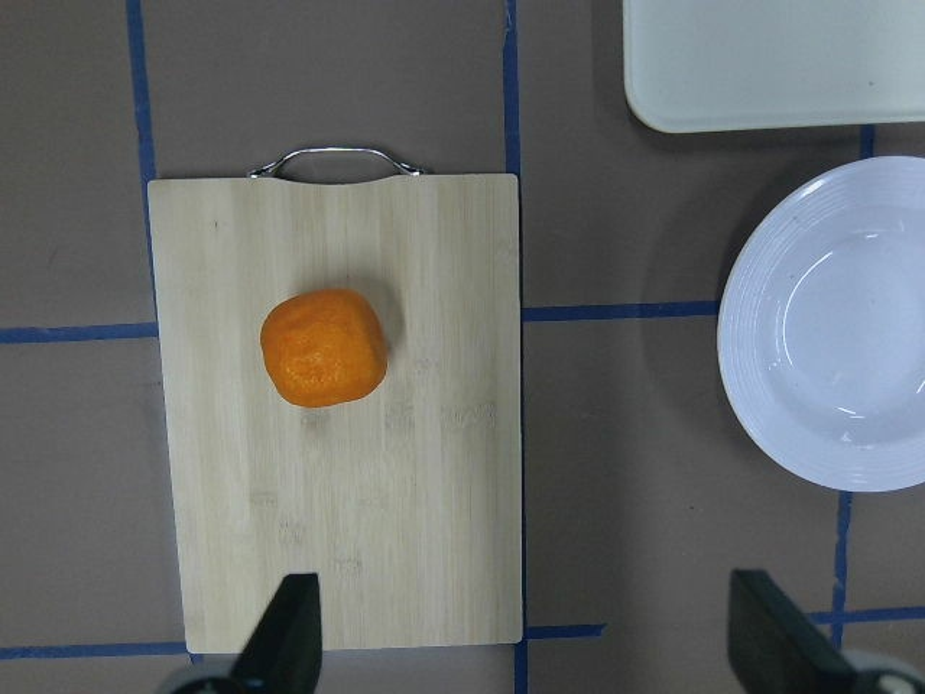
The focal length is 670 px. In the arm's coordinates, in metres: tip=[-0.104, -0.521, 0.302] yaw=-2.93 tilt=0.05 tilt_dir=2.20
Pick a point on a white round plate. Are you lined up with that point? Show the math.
White round plate: pixel (820, 339)
Spot straight below the gripper: (475, 366)
Error right in the image ~ 0.238 m
Error up in the image ~ 0.014 m
Image right, in the arm's axes = (cos(yaw), sin(yaw)) = (cos(-2.93), sin(-2.93)) = (-0.978, -0.210)
Image up, in the arm's axes = (-sin(yaw), cos(yaw)) = (0.210, -0.978)
Move = error right * image right + error up * image up = 0.238 * (-0.978, -0.210) + 0.014 * (0.210, -0.978) = (-0.230, -0.064) m
Goal = tip + move = (-0.104, -0.521) + (-0.230, -0.064) = (-0.334, -0.585) m
Length of the move = sqrt((-0.230)**2 + (-0.064)**2) = 0.239 m
Lined up (within 0.02 m)? 0.239 >= 0.02, so no
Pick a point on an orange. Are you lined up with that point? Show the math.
Orange: pixel (323, 340)
Spot straight below the gripper: (475, 366)
Error right in the image ~ -0.091 m
Error up in the image ~ 0.027 m
Image right, in the arm's axes = (cos(yaw), sin(yaw)) = (cos(-2.93), sin(-2.93)) = (-0.978, -0.210)
Image up, in the arm's axes = (-sin(yaw), cos(yaw)) = (0.210, -0.978)
Move = error right * image right + error up * image up = -0.091 * (-0.978, -0.210) + 0.027 * (0.210, -0.978) = (0.095, -0.007) m
Goal = tip + move = (-0.104, -0.521) + (0.095, -0.007) = (-0.009, -0.528) m
Length of the move = sqrt(0.095**2 + (-0.007)**2) = 0.095 m
Lined up (within 0.02 m)? 0.095 >= 0.02, so no
